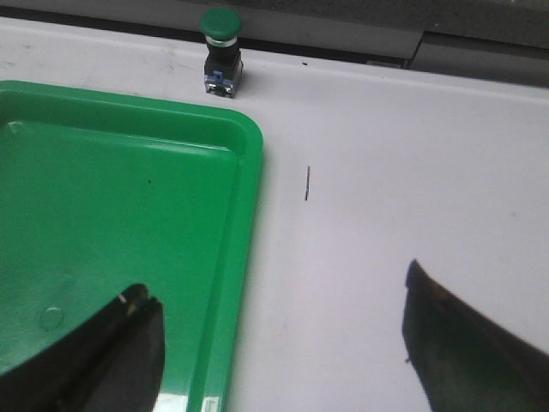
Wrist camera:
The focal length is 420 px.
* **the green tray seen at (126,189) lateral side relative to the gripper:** left
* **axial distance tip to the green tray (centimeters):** 24.3
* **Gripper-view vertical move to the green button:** up
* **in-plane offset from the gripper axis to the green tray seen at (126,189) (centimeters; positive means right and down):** -12.9, 5.1
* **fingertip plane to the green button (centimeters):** 30.9
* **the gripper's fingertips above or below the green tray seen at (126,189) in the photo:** below
